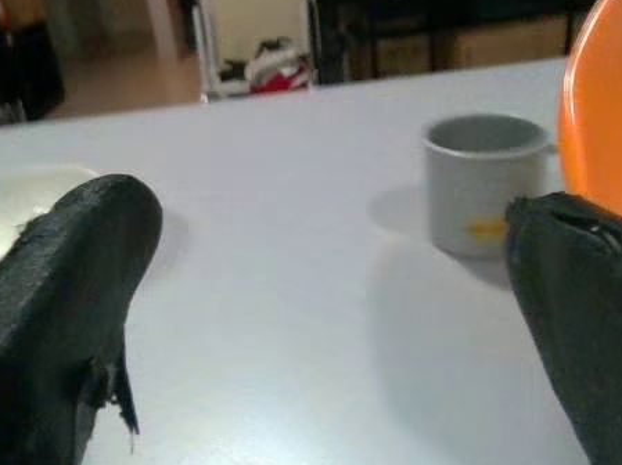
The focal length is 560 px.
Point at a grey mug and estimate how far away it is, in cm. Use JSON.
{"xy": [478, 184], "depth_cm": 33.5}
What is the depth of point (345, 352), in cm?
30.9
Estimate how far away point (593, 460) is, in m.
0.077
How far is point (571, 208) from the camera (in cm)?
7.9
